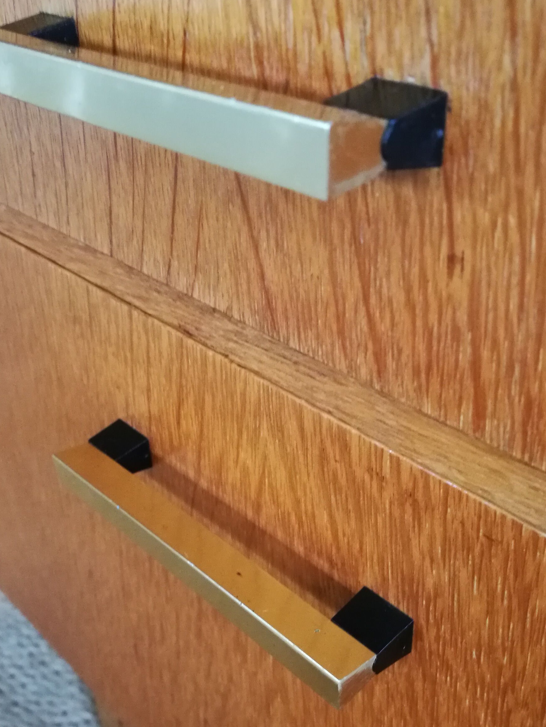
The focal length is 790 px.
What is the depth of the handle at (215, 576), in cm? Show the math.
Edges: (94, 436), (382, 670)
Real size ≈ 9.6 cm
Size in the image = √((382 − 94)² + (670 − 436)²) = 371 px
Depth = focal length × real size ÷ size in the image = 790 × 9.6 ÷ 371 = 20.4 cm
